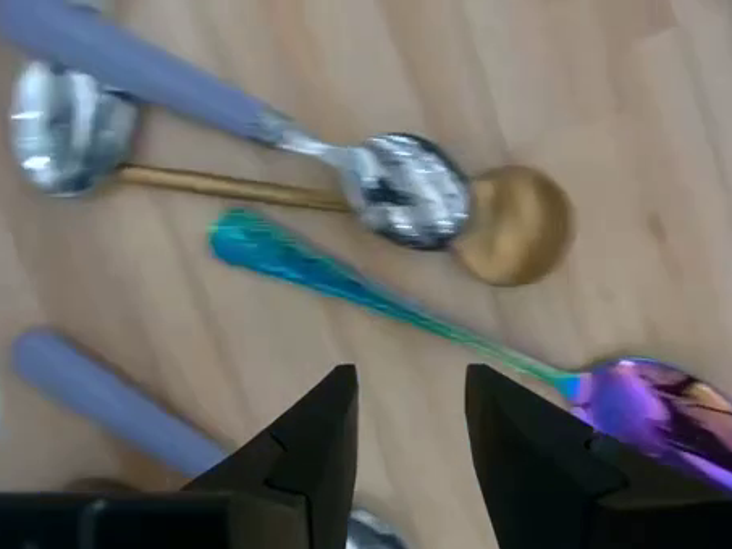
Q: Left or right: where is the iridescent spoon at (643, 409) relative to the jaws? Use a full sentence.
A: Measured against the claw, the iridescent spoon at (643, 409) lies right.
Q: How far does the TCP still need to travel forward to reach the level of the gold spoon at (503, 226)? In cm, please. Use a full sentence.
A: The remaining forward travel before the fingers are even with the gold spoon at (503, 226) is 7.8 cm.
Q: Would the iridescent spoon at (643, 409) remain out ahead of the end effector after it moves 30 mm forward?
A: Yes.
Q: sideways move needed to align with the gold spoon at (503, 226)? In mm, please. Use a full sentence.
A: Taken left-right from the claw, the gold spoon at (503, 226) is located 35 mm right.
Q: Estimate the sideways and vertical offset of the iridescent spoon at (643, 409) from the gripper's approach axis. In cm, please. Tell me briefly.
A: Go 8.5 cm right and 4.5 cm down.
